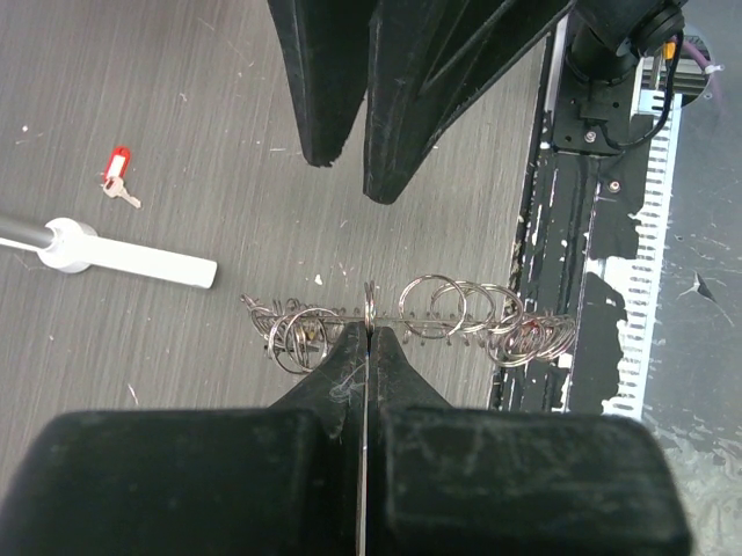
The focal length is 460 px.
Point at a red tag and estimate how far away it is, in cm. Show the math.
Position in the image: (122, 155)
Edges: (113, 176), (124, 147)
Apparent span = sqrt((124 - 113)**2 + (176 - 147)**2) = 31 px
Real span ~ 3.7 cm
Depth = focal length * real span / apparent span = 460 * 3.7 / 31 = 54.9 cm
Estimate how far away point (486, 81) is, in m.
0.129
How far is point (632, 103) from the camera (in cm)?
44.5
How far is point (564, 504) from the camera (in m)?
0.031
